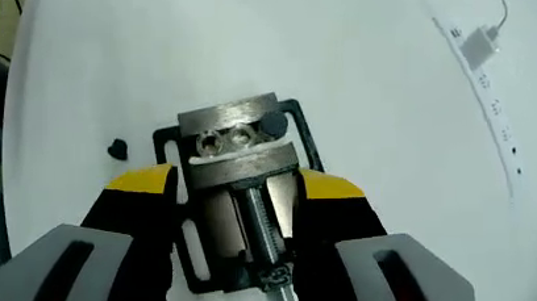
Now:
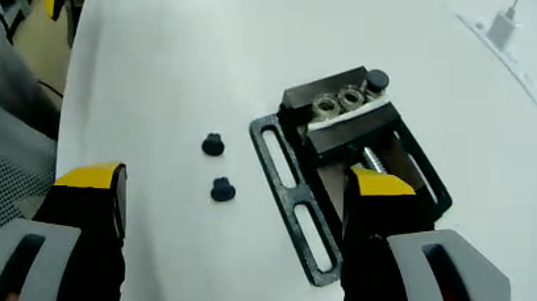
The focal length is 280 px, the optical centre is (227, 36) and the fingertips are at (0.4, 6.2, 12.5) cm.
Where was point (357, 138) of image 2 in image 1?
[240, 180]
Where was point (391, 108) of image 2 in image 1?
[289, 150]
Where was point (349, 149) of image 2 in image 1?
[231, 188]
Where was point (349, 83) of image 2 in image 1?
[248, 116]
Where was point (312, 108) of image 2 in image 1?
[199, 140]
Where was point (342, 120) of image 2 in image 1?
[226, 159]
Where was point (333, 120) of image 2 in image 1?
[217, 157]
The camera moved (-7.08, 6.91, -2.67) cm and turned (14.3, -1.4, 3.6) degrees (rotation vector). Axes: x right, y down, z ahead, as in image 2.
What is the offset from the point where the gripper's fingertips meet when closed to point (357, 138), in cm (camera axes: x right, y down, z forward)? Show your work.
Match in image 1: (240, 180)
Lens distortion: large, but it has little effect on this depth
Corrected for the turn = (240, 180) rotated by (-14.3, 1.4, -3.6) degrees = (263, 283)
Parallax in y = 283 - 138 = 145 px
Pixels from centre = 283 - 36 = 247 px
Depth = (focal length * move down - pixels from centre * move ahead) / parallax = (280 * 6.91 - 247 * (-2.67)) / 145 = (1934.8 - (-659.49)) / 145 = 2594.29 / 145 = 17.9 cm
Right of the camera ~ 9.5 cm
Down from the camera ~ 7.5 cm
From the fingertips = (right, down, depth) - fingertips = (9.5, 7.5, 17.9) - (0.4, 6.2, 12.5) = (9.1, 1.3, 5.4) cm
Would the fingertips close on that exact spot? no
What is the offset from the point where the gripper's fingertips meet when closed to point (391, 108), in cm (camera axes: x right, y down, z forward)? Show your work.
Match in image 1: (289, 150)
Lens distortion: large, but it has little effect on this depth
Corrected for the turn = (289, 150) rotated by (-14.3, 1.4, -3.6) degrees = (317, 239)
Parallax in y = 239 - 108 = 131 px
Pixels from centre = 239 - 36 = 203 px
Depth = (focal length * move down - pixels from centre * move ahead) / parallax = (280 * 6.91 - 203 * (-2.67)) / 131 = (1934.8 - (-542.01)) / 131 = 2476.81 / 131 = 18.9 cm
Right of the camera ~ 13.0 cm
Down from the camera ~ 5.7 cm
From the fingertips = (right, down, depth) - fingertips = (13.0, 5.7, 18.9) - (0.4, 6.2, 12.5) = (12.6, -0.5, 6.4) cm
Would the fingertips close on that exact spot? no
